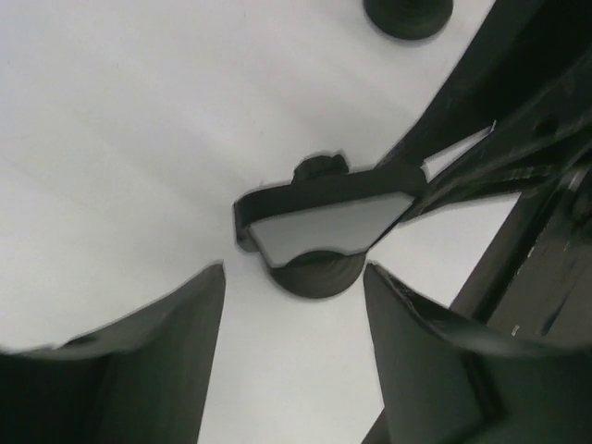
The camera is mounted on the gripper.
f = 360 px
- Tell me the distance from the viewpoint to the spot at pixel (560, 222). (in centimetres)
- 40.7 cm
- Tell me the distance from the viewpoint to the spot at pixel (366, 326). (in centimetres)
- 38.0 cm
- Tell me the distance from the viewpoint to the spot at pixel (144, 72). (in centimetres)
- 41.2 cm
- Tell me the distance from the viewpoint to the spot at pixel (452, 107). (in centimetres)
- 16.6 cm
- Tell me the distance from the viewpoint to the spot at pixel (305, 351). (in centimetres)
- 37.1 cm
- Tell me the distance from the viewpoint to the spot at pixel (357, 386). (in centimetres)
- 36.9 cm
